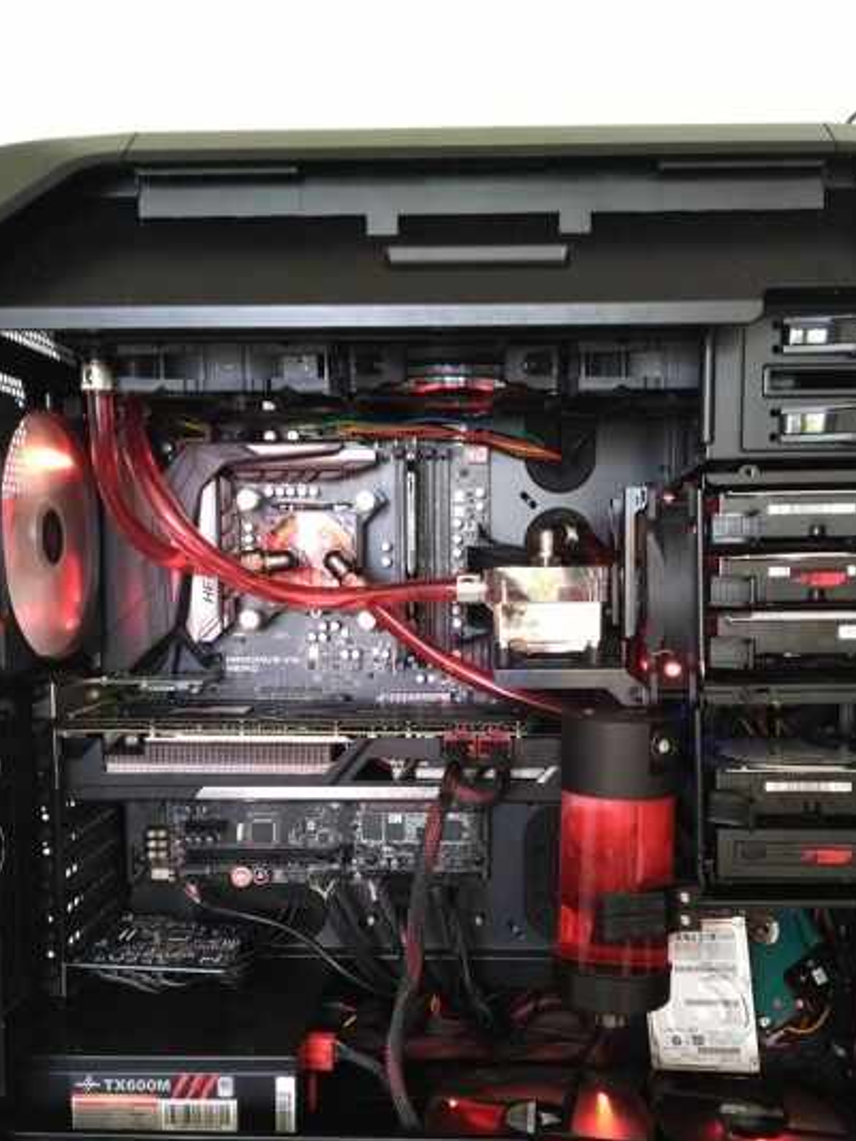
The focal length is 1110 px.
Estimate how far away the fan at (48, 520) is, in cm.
60.2
